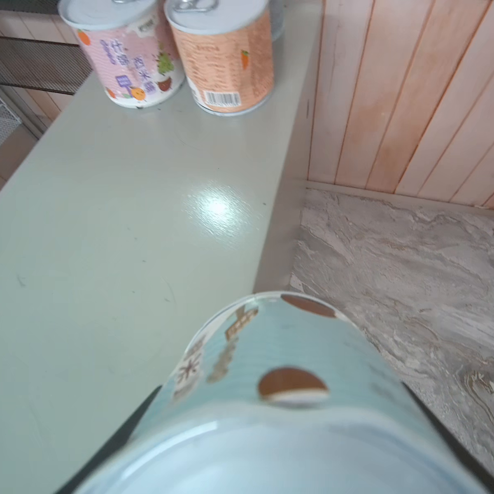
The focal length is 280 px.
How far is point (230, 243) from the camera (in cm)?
18.3
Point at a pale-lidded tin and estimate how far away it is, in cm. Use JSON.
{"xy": [222, 29], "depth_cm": 18.3}
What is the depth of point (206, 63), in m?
0.201
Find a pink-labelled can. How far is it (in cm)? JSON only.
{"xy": [123, 31], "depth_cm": 19.9}
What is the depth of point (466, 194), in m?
0.597
